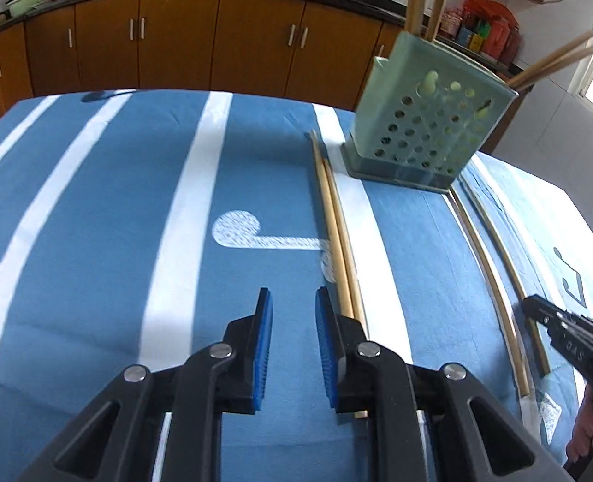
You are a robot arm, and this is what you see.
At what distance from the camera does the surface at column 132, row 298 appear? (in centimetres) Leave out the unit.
14

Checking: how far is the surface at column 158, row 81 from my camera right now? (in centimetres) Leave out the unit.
113

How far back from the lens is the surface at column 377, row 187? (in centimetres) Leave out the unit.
26

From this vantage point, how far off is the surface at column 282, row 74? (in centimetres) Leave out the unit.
121

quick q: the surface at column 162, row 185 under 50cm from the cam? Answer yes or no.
yes

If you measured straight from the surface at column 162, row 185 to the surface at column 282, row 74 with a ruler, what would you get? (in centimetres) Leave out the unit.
127

